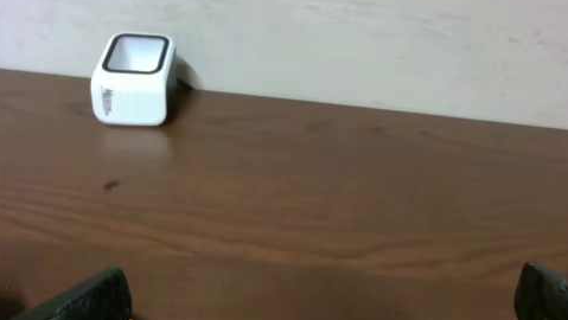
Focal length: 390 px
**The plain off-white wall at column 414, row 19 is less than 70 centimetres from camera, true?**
yes

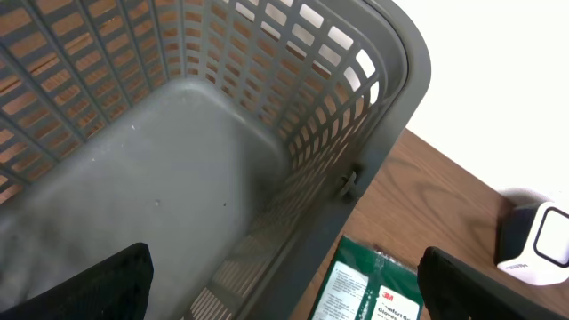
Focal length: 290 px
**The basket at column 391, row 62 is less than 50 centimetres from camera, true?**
yes

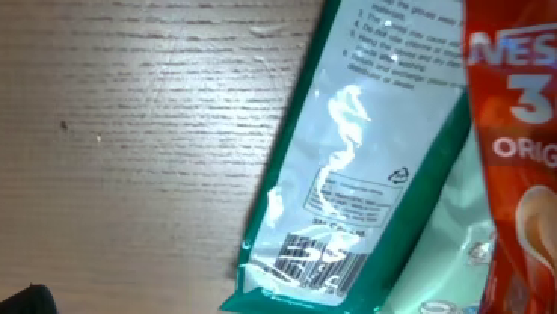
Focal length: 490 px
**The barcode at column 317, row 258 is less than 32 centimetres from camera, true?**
yes

